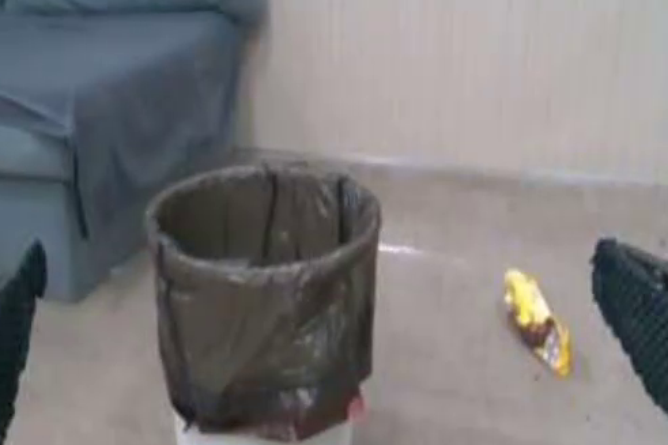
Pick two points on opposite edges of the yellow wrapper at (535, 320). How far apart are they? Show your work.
Actual span ~ 17.8 cm
Edge pixels: (505, 273), (569, 371)
Span in the image = sqrt((569 - 505)**2 + (371 - 273)**2) = 117 px
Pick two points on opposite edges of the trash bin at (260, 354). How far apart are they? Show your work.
Actual span ~ 21.3 cm
Edge pixels: (161, 354), (372, 354)
Span in the image = 372 - 161 = 211 px
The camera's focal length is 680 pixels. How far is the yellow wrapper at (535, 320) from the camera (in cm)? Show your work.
Depth = focal length * actual span / span in the image = 680 * 17.8 / 117 = 103.5 cm
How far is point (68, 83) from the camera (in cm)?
109.6
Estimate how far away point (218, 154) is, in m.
1.730
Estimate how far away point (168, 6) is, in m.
1.649
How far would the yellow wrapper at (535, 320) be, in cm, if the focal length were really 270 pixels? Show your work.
Depth = focal length * actual span / span in the image = 270 * 17.8 / 117 = 41.1 cm
